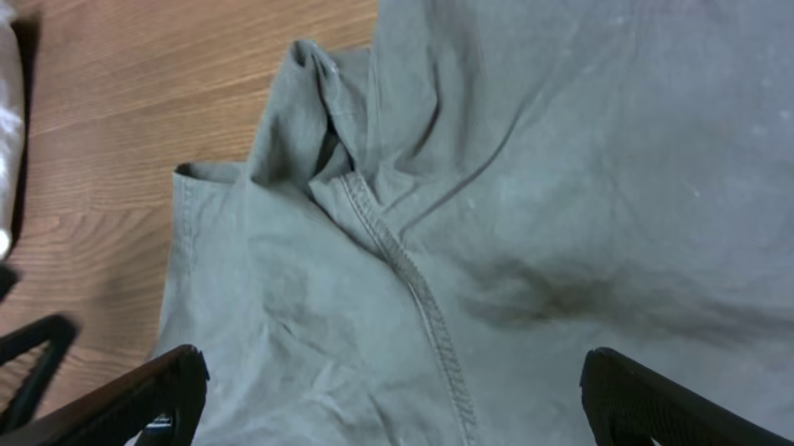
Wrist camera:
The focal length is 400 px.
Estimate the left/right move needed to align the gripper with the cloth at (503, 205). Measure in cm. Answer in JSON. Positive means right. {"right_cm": 6.2}
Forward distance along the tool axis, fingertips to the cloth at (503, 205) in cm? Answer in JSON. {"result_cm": 14.3}
